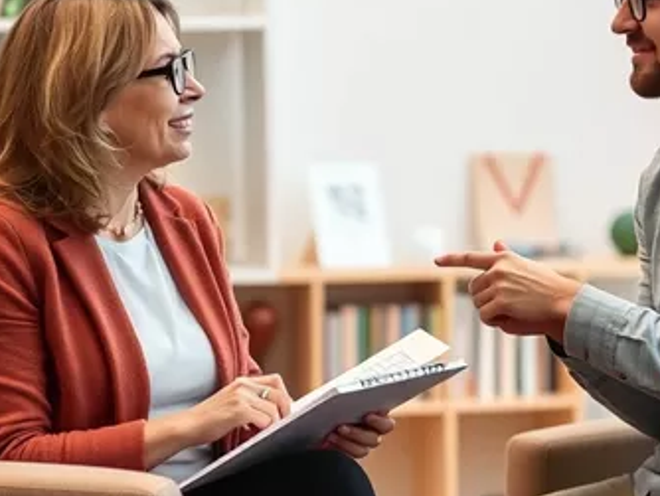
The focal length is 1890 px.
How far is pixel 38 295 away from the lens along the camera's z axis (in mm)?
2395

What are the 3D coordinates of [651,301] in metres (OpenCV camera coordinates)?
(0.45, 0.07, 2.63)

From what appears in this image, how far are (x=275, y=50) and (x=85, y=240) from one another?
228 cm

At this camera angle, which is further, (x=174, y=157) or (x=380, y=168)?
(x=380, y=168)

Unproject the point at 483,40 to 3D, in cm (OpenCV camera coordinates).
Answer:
(40, -54, 487)

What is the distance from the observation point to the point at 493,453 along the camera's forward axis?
4.97m

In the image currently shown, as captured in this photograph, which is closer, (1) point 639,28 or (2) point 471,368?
(1) point 639,28

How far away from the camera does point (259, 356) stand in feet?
15.4

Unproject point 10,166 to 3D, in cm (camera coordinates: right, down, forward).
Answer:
(-42, -11, 250)

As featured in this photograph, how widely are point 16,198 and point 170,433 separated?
375 mm

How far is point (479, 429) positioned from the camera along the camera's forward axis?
496 cm

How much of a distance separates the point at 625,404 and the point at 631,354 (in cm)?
32

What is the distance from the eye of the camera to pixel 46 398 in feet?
7.92

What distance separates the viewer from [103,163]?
8.21 feet

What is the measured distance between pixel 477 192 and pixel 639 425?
2256 millimetres

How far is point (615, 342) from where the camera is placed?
7.58 ft

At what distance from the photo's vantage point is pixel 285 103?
15.8 feet

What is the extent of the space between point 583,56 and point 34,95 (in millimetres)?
2657

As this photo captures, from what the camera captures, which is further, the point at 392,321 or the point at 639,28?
the point at 392,321

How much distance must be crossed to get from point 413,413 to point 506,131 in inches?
30.5

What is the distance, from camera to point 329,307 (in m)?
4.78
